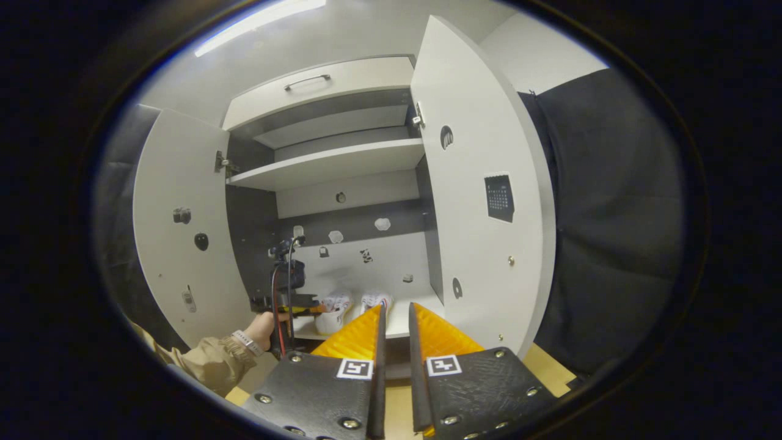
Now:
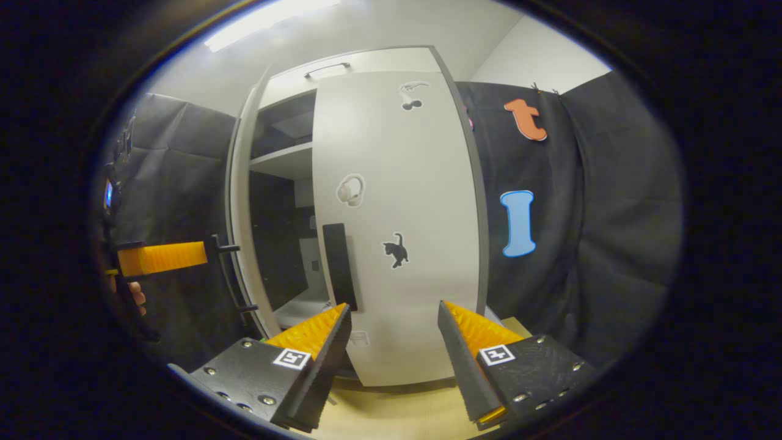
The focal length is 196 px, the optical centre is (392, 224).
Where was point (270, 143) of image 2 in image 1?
[251, 155]
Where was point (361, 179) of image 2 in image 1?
moved
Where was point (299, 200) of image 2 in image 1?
[283, 211]
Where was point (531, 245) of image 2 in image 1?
hidden
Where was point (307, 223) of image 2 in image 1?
[291, 232]
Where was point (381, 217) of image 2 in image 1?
moved
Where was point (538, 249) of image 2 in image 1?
hidden
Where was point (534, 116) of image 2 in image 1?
hidden
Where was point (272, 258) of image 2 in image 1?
[260, 269]
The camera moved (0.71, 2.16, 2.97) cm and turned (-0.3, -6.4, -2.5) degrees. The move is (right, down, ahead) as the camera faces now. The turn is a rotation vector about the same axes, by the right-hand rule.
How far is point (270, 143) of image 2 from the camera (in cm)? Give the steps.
Match in image 1: (251, 155)
Lens distortion: too large to triangulate
Depth: about 45.9 cm
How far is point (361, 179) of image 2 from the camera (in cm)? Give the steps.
Match in image 1: it moved, so can't triangulate
Depth: about 29.2 cm
